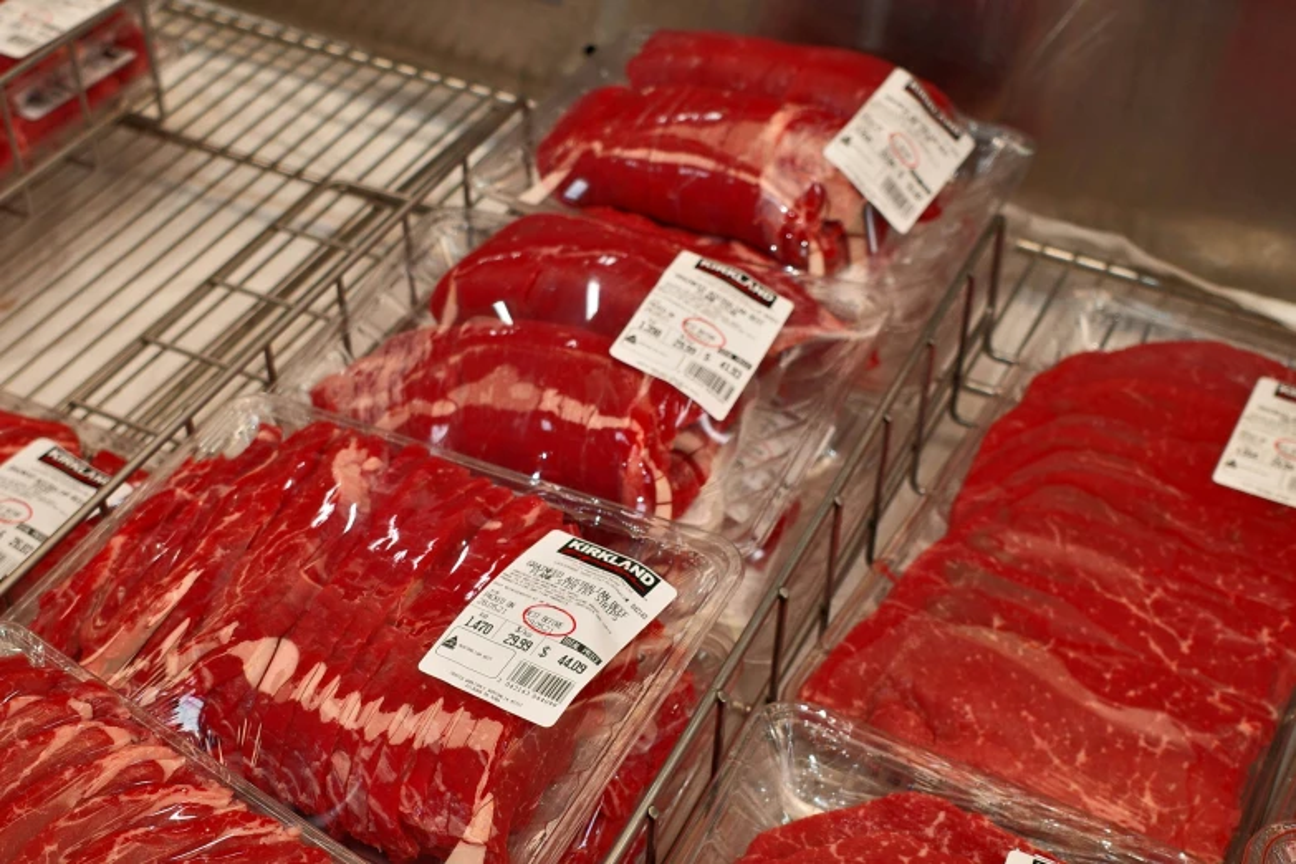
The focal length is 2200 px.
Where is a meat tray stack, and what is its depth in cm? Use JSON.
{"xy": [747, 154], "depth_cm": 111.4}
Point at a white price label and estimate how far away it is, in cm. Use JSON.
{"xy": [548, 628], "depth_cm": 89.9}
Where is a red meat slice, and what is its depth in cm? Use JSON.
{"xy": [1058, 725], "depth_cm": 96.4}
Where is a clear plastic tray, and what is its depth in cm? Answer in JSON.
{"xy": [745, 434], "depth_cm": 104.8}
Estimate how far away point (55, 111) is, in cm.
126.4
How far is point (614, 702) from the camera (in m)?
0.915
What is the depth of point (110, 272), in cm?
128.7
